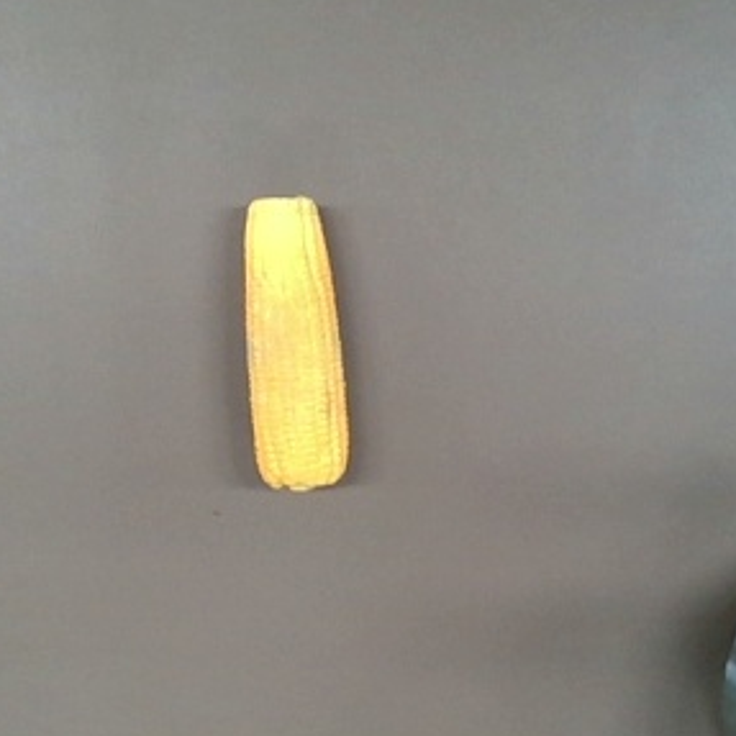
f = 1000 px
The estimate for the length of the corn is 151 mm.
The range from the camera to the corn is 517 mm.
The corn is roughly 48 mm across.
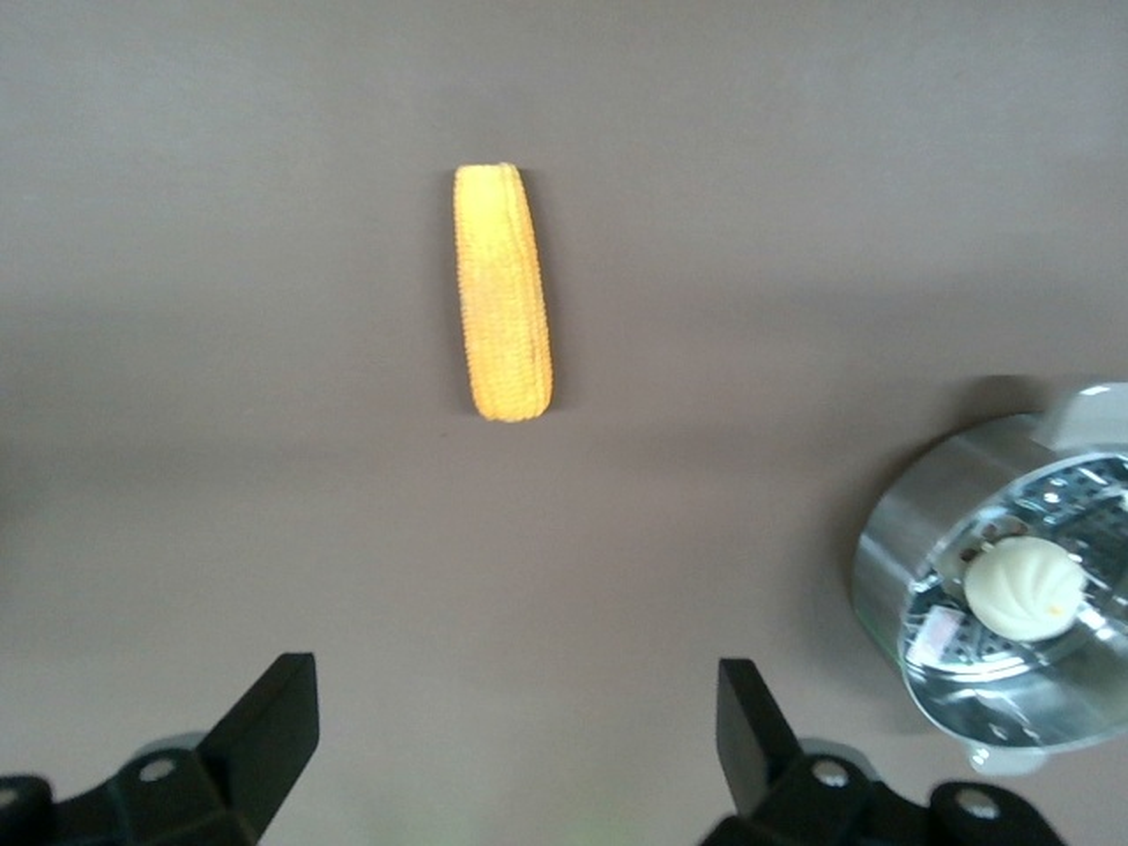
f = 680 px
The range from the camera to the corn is 392 mm.
